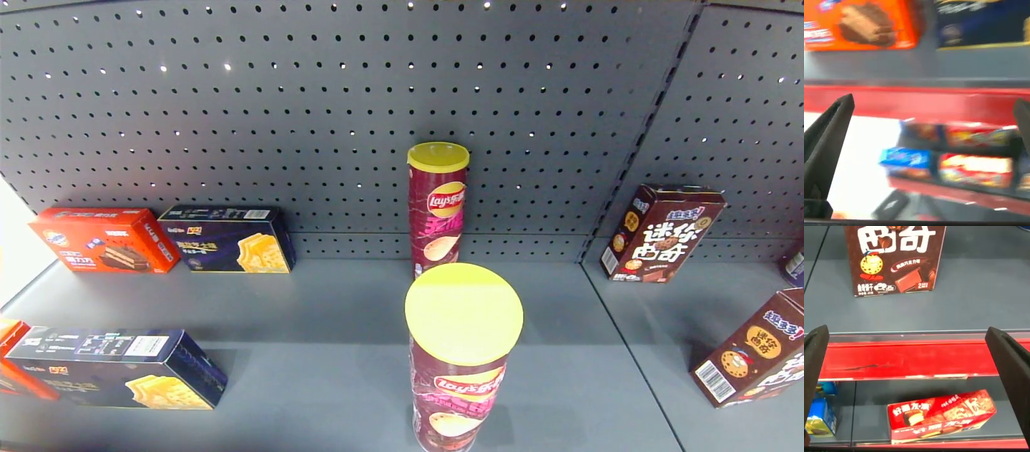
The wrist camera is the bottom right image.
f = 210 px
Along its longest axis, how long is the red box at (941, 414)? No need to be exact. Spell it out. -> twenty-four centimetres
